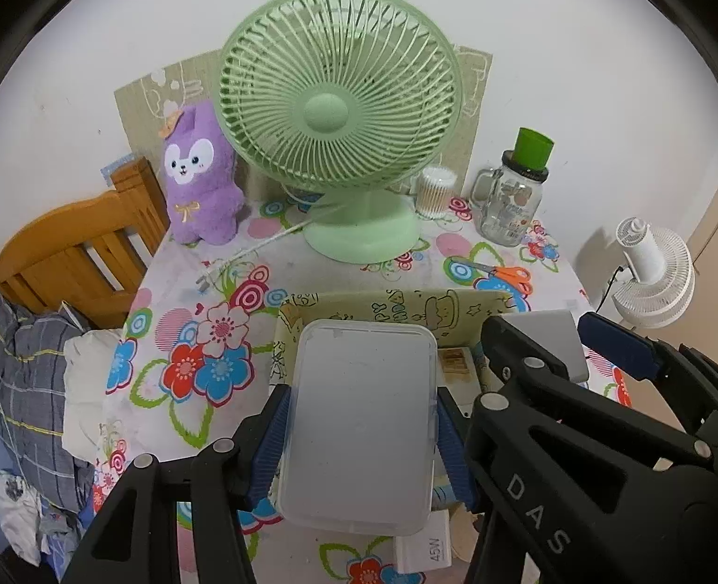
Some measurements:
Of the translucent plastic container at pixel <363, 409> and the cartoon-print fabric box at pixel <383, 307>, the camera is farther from the cartoon-print fabric box.
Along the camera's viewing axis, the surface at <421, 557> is 15 centimeters out.
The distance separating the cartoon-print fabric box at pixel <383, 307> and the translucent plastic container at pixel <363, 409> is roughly 14 centimeters.
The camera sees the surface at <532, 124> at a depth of 38 centimeters.
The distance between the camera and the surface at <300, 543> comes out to 18 centimeters.
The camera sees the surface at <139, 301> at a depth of 34 centimeters.
